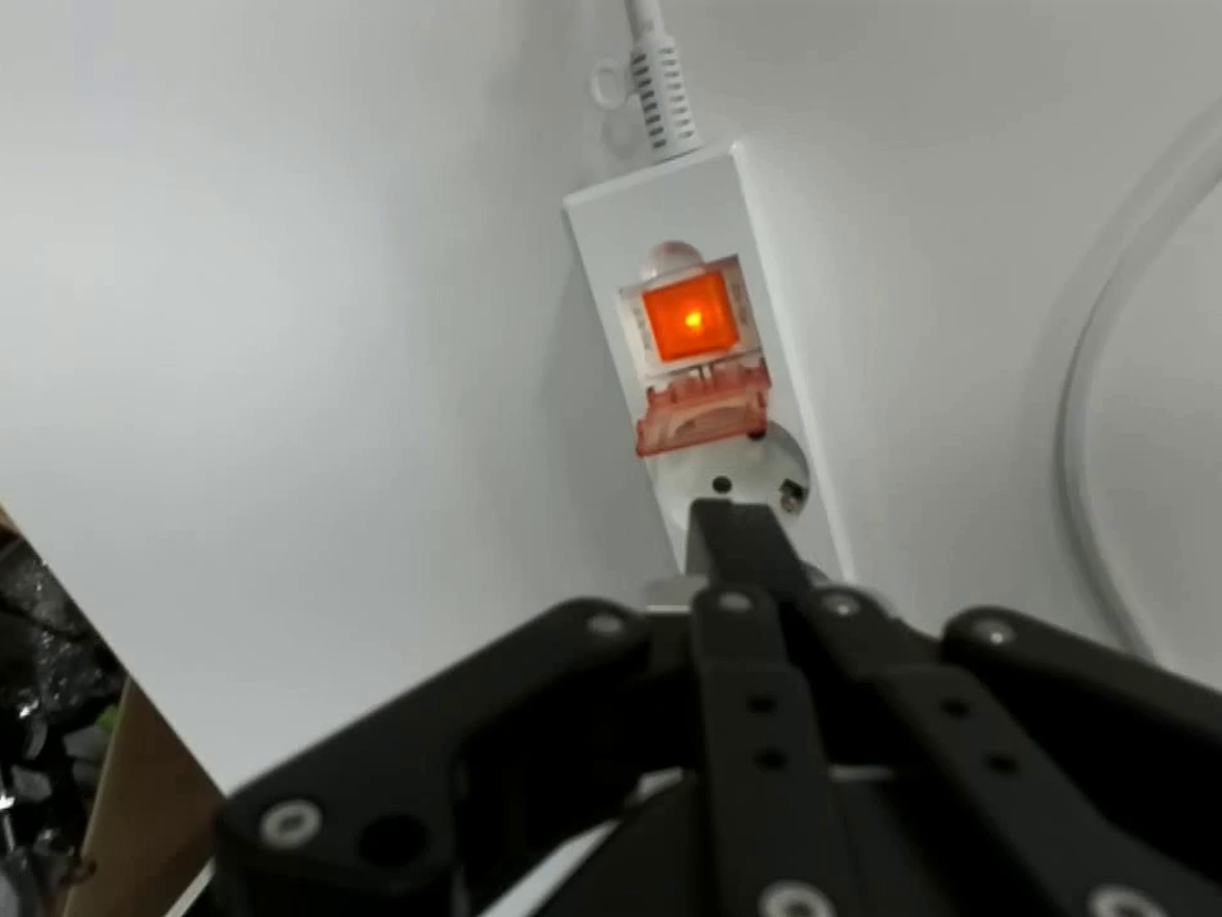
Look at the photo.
Operator: Edge to edge, how wide is the orange switch? (Unit: millimetres)
Robot: 21
Operator: Can you tell how far the orange switch is from the camera? (Unit: millimetres)
Robot: 236
